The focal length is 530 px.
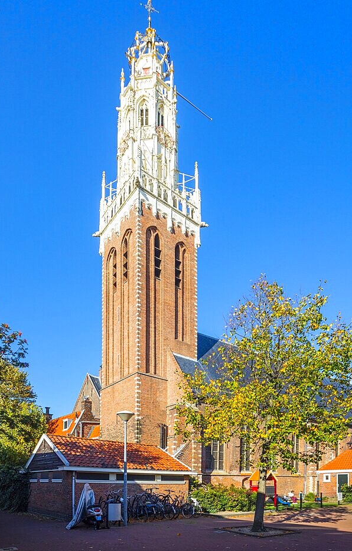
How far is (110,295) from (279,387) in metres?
23.6

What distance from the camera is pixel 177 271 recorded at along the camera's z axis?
42.9m

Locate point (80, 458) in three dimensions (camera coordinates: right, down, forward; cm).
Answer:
(-476, 911, 2649)

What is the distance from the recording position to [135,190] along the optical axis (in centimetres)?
4075

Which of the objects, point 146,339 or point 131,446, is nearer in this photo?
point 131,446

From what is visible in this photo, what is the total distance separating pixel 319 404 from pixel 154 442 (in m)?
16.5

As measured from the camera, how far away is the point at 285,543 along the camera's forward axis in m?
18.1

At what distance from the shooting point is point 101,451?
94.4 ft

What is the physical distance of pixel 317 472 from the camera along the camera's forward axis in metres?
46.2

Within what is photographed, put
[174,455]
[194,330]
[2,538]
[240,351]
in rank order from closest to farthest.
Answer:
[2,538] < [240,351] < [174,455] < [194,330]

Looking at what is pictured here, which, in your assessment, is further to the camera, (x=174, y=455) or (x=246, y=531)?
(x=174, y=455)

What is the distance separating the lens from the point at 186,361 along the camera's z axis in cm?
3987

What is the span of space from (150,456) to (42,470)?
21.0 feet

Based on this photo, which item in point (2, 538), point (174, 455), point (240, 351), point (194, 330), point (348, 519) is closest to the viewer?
point (2, 538)

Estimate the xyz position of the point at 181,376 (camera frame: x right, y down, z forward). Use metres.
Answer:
(0.38, 6.82, 35.77)

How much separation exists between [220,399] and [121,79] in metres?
37.1

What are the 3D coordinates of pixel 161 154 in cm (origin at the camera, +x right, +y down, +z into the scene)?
(-126, -1047, 4588)

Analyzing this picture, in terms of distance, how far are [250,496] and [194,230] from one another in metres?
21.7

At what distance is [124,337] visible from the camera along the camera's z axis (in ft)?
130

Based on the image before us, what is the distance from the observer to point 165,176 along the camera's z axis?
45743mm

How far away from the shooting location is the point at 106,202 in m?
47.6

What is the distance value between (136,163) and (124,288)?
991cm
